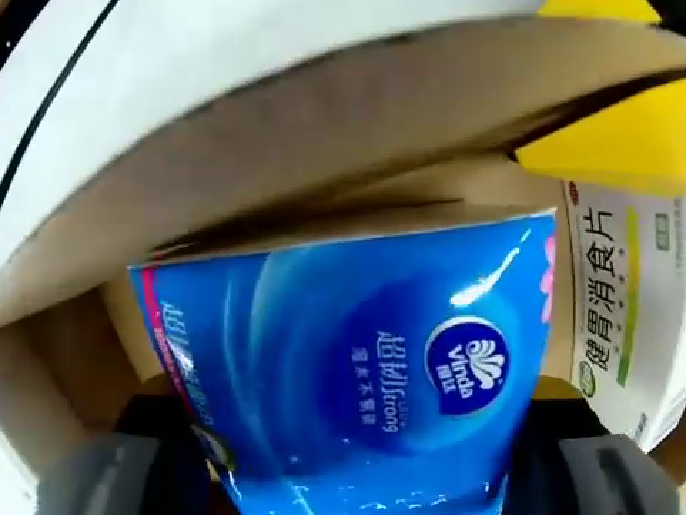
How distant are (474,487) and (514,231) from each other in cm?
7.7

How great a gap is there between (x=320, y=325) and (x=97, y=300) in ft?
0.427

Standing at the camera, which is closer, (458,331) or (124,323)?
(458,331)

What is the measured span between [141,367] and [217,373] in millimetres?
95

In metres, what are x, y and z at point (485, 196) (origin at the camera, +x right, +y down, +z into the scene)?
(0.051, -0.022, 0.098)

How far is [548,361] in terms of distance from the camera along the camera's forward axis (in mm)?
109

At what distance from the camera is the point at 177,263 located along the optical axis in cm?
6.3

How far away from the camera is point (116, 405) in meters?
0.104

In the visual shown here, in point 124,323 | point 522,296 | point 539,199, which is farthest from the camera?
point 124,323

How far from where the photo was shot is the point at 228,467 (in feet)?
0.242

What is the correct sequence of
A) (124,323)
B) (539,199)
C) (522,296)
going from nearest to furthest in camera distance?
1. (522,296)
2. (539,199)
3. (124,323)

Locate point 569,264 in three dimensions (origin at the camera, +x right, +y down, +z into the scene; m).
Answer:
(0.095, 0.004, 0.100)

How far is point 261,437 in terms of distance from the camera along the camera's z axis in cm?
7.0

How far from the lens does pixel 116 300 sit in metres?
0.115

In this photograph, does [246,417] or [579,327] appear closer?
[246,417]

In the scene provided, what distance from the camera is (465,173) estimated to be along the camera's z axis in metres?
0.096

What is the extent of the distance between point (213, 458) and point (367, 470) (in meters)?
0.048

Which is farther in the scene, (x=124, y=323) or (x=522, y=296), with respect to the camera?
(x=124, y=323)

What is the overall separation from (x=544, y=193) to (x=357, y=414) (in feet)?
0.333

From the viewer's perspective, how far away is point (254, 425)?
0.069 m

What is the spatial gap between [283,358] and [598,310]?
0.395 ft

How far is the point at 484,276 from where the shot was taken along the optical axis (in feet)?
0.182

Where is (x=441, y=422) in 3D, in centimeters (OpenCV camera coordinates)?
(2.4, 4.1, 6.3)
